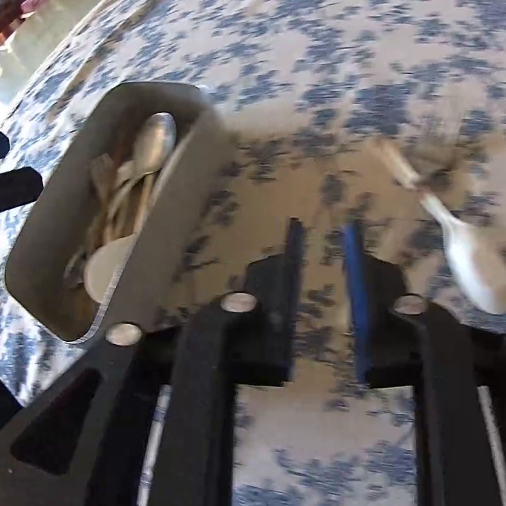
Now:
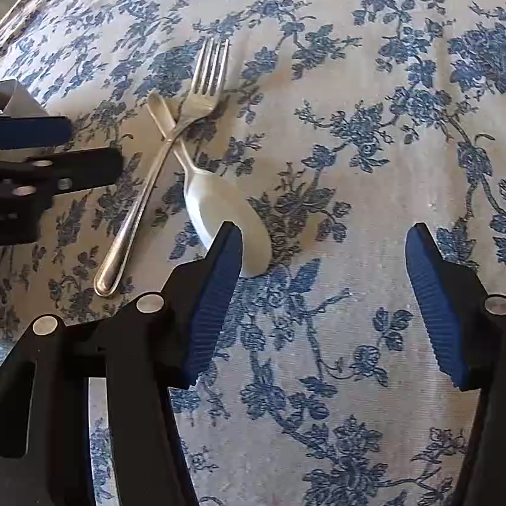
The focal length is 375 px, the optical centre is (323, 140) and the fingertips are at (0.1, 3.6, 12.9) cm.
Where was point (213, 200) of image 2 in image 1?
[483, 253]
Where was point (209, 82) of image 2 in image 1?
[436, 133]
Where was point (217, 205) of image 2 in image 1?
[487, 257]
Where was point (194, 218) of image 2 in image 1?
[460, 267]
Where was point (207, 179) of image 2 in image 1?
[471, 232]
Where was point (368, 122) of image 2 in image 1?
out of view
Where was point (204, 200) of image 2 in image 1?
[475, 252]
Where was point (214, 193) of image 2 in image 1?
[482, 246]
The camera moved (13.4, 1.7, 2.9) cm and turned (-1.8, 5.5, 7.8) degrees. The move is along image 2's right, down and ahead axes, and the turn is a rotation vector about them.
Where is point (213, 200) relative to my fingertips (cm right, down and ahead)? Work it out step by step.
In image 1: (483, 253)
Lens distortion: too large to triangulate
Estimated depth ≈ 17.7 cm
Right of the camera ≈ -5.4 cm
Down from the camera ≈ 3.0 cm
From the fingertips = (right, down, depth) - fingertips = (-5.4, 3.0, 17.7) - (0.1, 3.6, 12.9) = (-5.5, -0.6, 4.8) cm
Is that point where the fingertips would close? no
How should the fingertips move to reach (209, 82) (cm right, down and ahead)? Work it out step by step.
In image 1: (436, 133)
Lens distortion: small
Without the rotation = (436, 133) rotated by (1.8, -5.5, -7.8) degrees = (395, 109)
Shift in x = 395 - 209 = 186 px
Pixels from centre = 395 - 323 = 72 px
Depth = (focal length × move right - pixels from centre × move ahead) / shift = (375 × 13.4 - 72 × 2.9) / 186 = (5025 - 208.8) / 186 = 4816.2 / 186 = 25.9 cm
Right of the camera ≈ -8.2 cm
Down from the camera ≈ -4.2 cm
From the fingertips = (right, down, depth) - fingertips = (-8.2, -4.2, 25.9) - (0.1, 3.6, 12.9) = (-8.3, -7.8, 13.0) cm
Is that point where the fingertips would close? no
